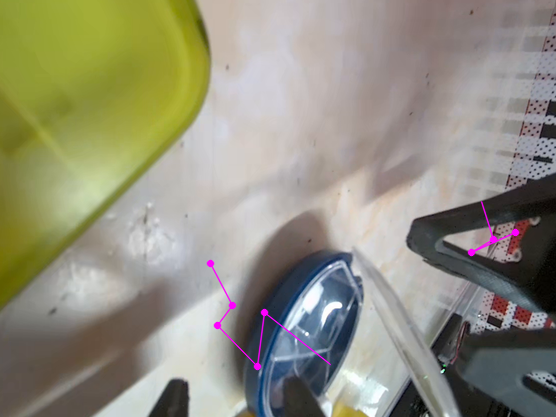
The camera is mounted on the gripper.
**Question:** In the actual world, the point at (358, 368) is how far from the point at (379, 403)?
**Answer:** Approximately 10.5 cm.

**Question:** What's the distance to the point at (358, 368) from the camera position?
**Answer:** Approximately 24.9 cm.

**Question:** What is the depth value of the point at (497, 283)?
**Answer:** Approximately 18.5 cm.

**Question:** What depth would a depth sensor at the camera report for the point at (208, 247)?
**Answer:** Approximately 10.4 cm.

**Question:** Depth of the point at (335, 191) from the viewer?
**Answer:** Approximately 15.5 cm.

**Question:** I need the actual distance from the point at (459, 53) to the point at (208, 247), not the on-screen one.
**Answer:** Approximately 21.2 cm.

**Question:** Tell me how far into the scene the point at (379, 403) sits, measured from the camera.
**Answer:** Approximately 32.5 cm.

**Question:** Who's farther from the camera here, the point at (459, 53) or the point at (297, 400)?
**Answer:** The point at (459, 53).

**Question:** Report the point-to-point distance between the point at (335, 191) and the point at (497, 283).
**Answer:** Approximately 9.7 cm.

